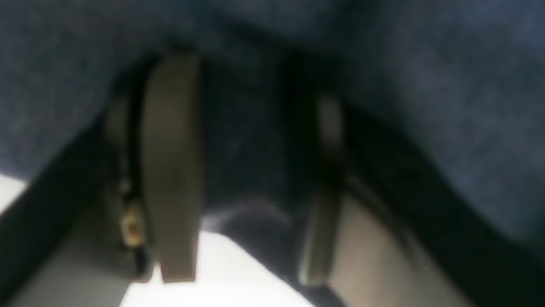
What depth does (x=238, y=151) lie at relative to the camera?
10.9 centimetres

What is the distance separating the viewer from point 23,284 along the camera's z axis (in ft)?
0.198

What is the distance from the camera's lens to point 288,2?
99 millimetres

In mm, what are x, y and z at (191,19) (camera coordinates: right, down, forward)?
(-16, -26, 101)

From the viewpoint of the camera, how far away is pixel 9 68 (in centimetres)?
10.5

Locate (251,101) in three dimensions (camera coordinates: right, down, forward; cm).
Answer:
(-0.4, -1.0, 10.7)

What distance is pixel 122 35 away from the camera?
0.102 metres

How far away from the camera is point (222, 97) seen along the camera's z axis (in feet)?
0.348

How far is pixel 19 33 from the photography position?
102mm

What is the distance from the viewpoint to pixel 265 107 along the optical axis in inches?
4.22

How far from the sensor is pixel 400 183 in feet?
0.271
